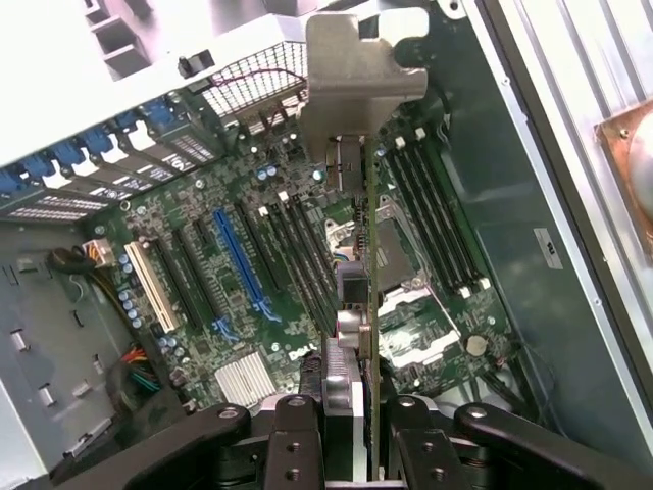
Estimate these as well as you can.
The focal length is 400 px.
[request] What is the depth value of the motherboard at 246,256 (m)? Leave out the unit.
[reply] 0.37
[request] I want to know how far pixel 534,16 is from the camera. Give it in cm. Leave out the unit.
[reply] 39
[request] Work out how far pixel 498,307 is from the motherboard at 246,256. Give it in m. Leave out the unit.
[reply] 0.24
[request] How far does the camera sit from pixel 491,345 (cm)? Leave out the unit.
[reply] 38
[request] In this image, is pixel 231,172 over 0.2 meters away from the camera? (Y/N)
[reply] Y
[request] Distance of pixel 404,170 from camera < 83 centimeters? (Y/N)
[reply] Y
